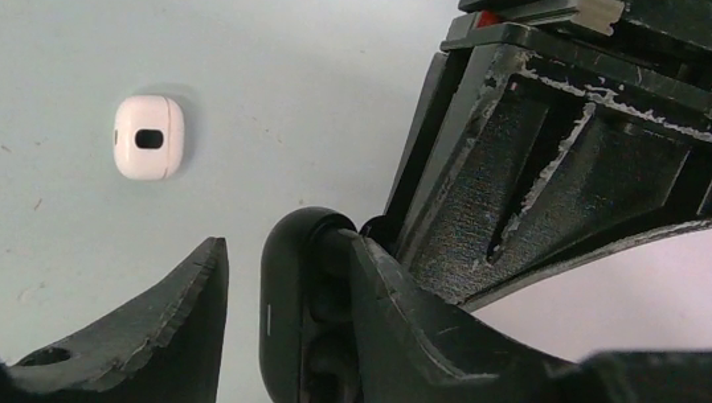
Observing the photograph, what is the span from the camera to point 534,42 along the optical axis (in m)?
0.12

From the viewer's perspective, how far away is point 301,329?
16.2 centimetres

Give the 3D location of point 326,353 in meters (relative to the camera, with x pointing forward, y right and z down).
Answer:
(0.165, -0.009, 0.044)

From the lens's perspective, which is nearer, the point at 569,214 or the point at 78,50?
the point at 569,214

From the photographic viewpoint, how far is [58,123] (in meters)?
0.32

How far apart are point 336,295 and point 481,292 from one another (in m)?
0.04

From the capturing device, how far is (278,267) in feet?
0.54

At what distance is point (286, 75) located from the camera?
1.449 feet

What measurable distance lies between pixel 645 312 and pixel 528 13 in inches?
19.25

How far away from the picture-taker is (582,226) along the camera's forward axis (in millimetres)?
152

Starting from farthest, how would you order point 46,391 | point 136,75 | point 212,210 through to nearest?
point 212,210, point 136,75, point 46,391

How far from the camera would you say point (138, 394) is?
5.9 centimetres

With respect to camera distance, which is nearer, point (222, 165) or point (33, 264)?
point (33, 264)

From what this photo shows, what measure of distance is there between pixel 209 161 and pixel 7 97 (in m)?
0.14

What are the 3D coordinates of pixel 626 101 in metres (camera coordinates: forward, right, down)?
(0.131, 0.059, -0.022)

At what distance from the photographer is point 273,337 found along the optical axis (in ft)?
0.55

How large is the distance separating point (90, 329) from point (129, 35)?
0.31 metres

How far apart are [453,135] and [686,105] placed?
0.05 meters

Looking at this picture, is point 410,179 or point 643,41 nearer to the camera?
point 643,41

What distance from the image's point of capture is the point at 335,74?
0.48 m

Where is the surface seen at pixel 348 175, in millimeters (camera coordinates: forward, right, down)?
(514, -8, -24)

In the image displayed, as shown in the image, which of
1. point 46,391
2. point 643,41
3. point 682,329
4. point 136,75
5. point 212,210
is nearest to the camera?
point 46,391

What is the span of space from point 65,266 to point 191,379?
0.945 feet
